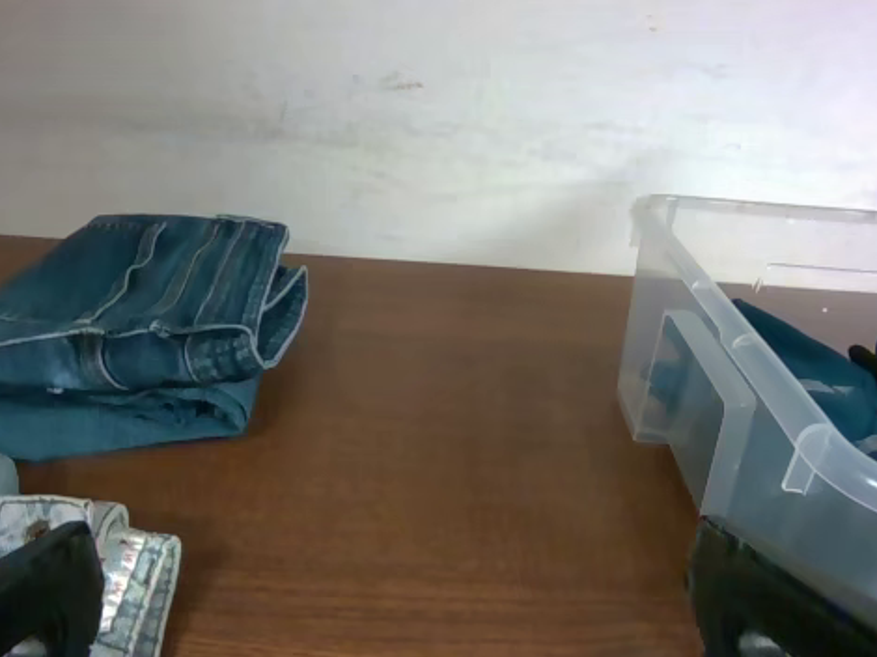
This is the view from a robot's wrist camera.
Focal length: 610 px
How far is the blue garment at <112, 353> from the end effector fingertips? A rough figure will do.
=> 12 in.
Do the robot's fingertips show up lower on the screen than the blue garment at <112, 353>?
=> Yes.
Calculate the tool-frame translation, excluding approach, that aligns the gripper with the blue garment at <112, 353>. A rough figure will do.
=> Left by 6 in / down by 4 in.
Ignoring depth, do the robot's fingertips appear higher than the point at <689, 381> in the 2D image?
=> No.
